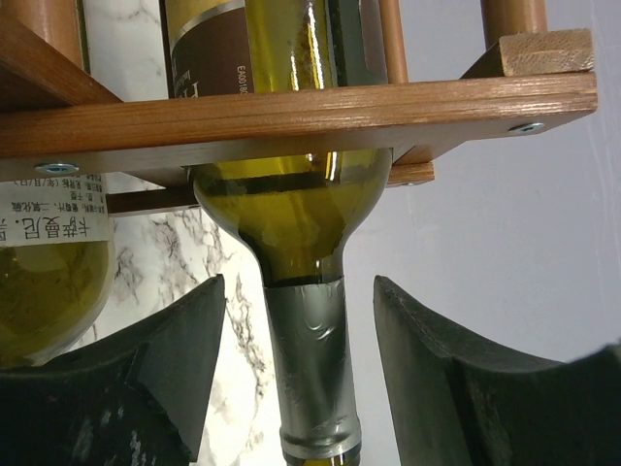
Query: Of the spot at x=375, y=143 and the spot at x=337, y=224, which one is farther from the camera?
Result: the spot at x=337, y=224
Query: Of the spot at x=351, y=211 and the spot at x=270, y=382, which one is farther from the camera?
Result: the spot at x=270, y=382
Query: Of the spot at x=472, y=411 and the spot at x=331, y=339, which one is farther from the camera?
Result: the spot at x=331, y=339
